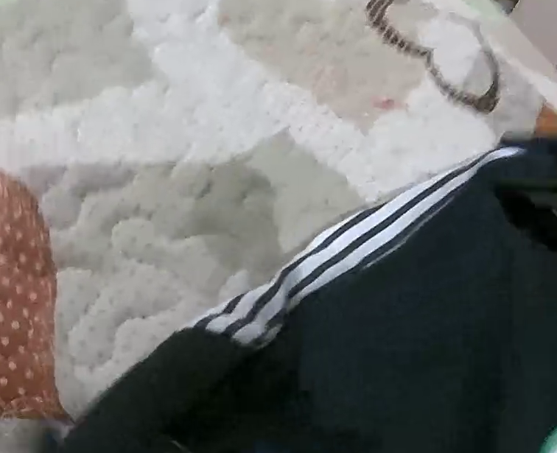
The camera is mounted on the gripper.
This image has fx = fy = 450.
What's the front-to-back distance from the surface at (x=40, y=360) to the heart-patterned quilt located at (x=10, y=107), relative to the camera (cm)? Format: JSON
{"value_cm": 4.1}
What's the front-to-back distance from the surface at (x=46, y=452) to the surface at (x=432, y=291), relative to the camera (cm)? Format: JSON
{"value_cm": 6.8}
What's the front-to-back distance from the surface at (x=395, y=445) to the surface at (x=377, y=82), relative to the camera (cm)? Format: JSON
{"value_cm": 10.0}
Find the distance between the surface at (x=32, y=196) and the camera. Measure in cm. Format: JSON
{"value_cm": 13.0}
